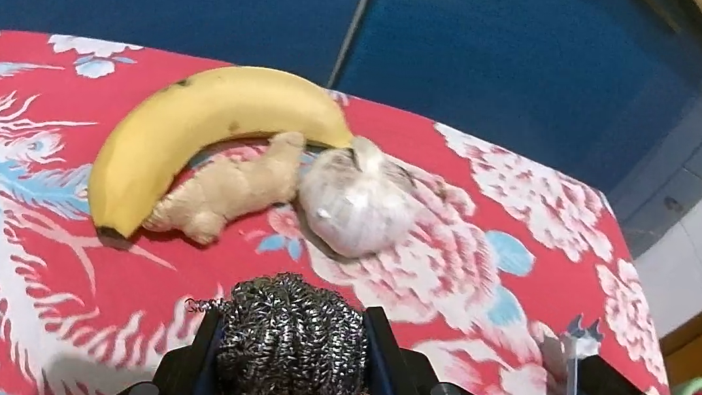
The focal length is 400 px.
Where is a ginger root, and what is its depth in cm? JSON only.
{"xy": [238, 189], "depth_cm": 17.0}
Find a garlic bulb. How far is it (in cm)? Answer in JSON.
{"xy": [360, 203], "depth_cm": 16.7}
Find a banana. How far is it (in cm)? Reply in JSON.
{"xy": [202, 131], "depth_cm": 18.3}
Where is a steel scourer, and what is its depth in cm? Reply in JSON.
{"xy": [293, 349], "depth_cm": 9.3}
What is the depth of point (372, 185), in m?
0.170
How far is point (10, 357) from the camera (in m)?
0.116
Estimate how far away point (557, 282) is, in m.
0.219
